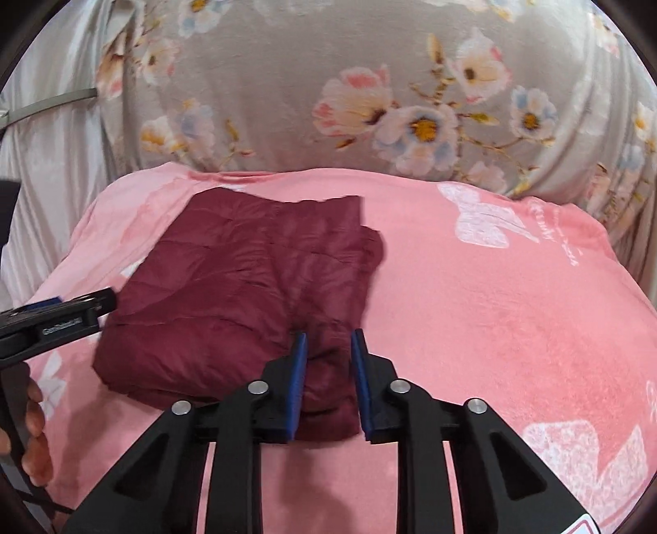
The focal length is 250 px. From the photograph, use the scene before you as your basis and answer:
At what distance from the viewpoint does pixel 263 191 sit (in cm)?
55.6

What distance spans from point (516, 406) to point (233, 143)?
0.75 m

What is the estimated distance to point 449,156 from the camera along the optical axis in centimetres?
54.3

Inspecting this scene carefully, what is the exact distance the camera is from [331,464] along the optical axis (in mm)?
144

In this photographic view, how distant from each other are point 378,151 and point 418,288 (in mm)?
414

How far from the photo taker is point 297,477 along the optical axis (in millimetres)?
135

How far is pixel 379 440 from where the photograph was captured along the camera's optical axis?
0.06 metres

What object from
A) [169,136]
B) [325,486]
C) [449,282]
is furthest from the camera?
[169,136]

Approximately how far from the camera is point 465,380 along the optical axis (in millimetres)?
193

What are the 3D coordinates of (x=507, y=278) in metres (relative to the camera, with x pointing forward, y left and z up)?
(0.310, -0.261, -0.004)

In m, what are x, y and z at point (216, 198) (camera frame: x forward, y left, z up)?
(0.299, 0.149, 0.101)

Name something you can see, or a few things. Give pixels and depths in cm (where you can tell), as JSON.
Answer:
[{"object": "pink blanket", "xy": [493, 329], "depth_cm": 23.8}, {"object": "grey floral quilt", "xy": [370, 103], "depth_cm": 46.5}, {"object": "dark red quilted jacket", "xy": [246, 288]}]

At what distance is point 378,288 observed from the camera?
30.2 cm

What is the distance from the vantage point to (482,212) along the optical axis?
0.48m

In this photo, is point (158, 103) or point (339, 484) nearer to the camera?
point (339, 484)

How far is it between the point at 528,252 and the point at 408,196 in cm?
27.6

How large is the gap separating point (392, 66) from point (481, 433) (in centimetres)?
60.2

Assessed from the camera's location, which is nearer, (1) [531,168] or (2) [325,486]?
(2) [325,486]
